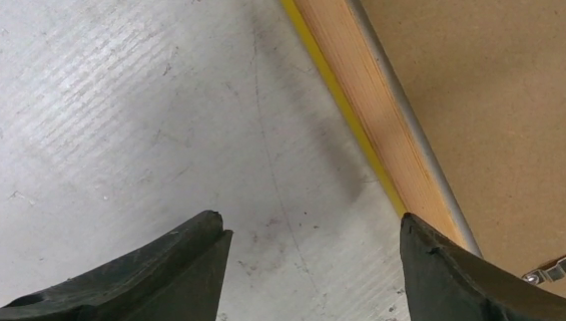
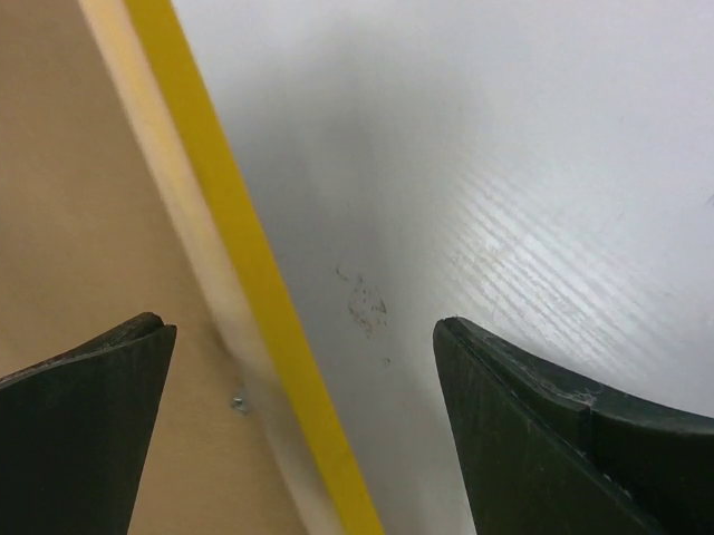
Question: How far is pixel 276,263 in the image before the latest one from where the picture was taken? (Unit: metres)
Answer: That's 0.175 metres.

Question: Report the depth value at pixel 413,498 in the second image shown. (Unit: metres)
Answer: Its depth is about 0.197 metres.

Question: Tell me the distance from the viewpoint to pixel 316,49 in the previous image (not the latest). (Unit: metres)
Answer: Roughly 0.153 metres.

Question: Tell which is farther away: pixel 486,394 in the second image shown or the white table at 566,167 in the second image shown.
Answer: The more distant is the white table at 566,167 in the second image shown.

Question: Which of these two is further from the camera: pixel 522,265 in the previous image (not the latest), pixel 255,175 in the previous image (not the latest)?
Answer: Pixel 522,265 in the previous image (not the latest), it's more distant.

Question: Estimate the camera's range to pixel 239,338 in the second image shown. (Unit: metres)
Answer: Around 0.132 metres.

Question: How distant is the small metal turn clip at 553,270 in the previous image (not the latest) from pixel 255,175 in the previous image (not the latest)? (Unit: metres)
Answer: My estimate is 0.149 metres.

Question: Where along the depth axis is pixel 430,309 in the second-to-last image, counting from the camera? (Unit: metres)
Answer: I'd estimate 0.099 metres.

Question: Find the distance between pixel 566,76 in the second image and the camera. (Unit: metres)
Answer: Approximately 0.196 metres.

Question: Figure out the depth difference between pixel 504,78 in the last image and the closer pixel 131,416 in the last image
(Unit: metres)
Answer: That's about 0.095 metres.

